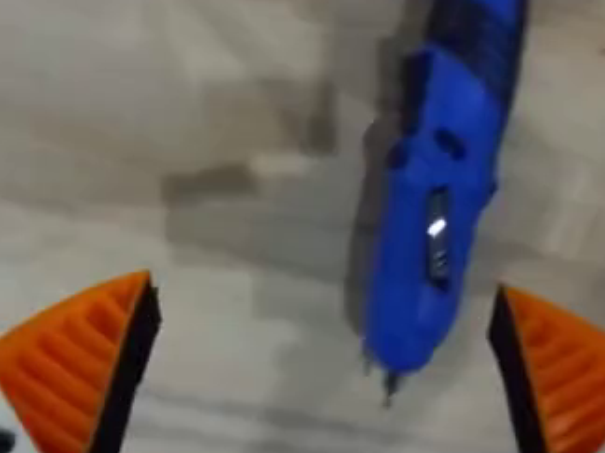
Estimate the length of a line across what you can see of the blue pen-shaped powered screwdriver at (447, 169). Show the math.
Physical span ~ 5.0 cm
Edges: (388, 160), (495, 177)
Span in the image = sqrt((495 - 388)**2 + (177 - 160)**2) = 108 px
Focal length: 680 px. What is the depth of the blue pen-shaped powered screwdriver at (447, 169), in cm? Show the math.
Depth = focal length * physical span / span in the image = 680 * 5.0 / 108 = 31.5 cm
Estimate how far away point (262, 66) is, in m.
0.325
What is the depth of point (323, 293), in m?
0.363
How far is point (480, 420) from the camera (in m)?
0.398
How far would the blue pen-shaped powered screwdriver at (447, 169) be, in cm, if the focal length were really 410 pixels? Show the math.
Depth = focal length * physical span / span in the image = 410 * 5.0 / 108 = 19.0 cm
